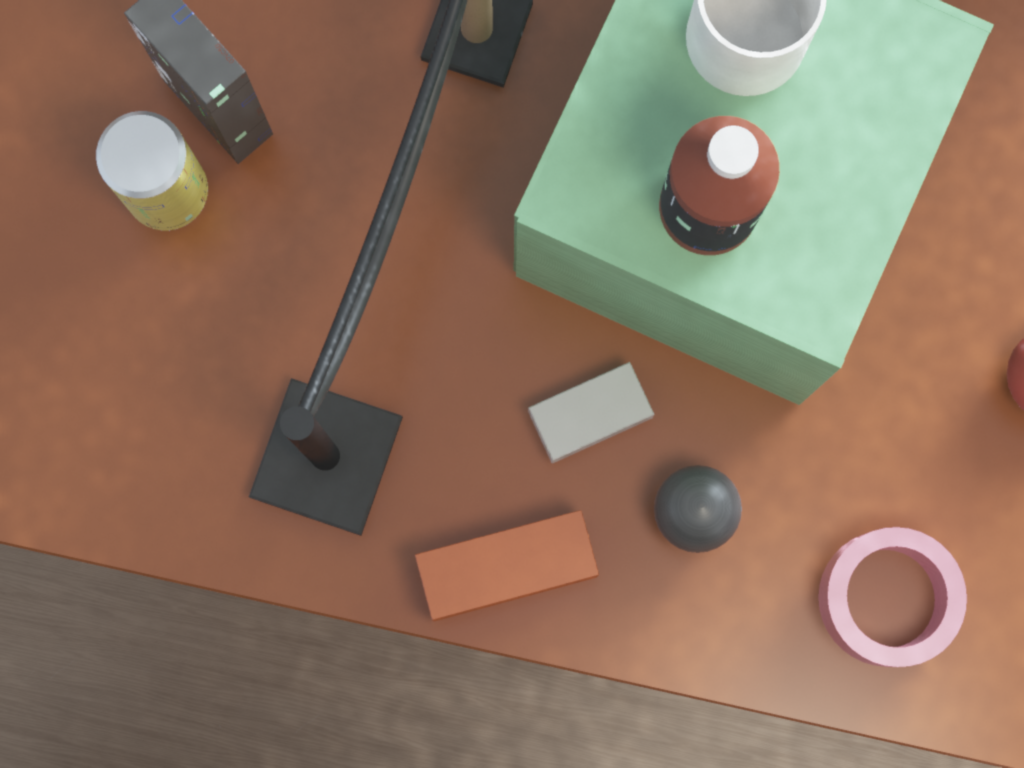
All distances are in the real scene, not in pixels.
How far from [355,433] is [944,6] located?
1.782 ft

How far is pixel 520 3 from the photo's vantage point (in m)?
1.652

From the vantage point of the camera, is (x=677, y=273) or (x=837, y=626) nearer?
(x=677, y=273)

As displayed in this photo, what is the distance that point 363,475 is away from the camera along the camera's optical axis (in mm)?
1601

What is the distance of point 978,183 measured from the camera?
1648mm

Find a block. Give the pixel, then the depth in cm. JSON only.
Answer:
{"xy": [507, 565], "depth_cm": 156.0}

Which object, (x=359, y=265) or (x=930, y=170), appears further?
(x=930, y=170)

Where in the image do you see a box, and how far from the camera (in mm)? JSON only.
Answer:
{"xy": [201, 74], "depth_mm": 1476}

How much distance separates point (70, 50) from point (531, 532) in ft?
1.765

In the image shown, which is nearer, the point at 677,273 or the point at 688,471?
the point at 677,273

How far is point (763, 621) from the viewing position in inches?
63.03

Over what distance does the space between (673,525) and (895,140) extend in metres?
0.331

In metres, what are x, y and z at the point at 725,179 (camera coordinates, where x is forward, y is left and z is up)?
(1.296, -0.134, 0.128)

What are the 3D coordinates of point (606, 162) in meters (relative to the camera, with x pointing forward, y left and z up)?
(1.441, -0.066, 0.154)

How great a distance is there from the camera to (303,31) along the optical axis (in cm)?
166.4

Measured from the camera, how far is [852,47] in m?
1.453

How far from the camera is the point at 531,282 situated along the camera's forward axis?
1.632 m

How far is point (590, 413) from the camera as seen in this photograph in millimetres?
1596

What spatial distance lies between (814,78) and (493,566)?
0.432 meters
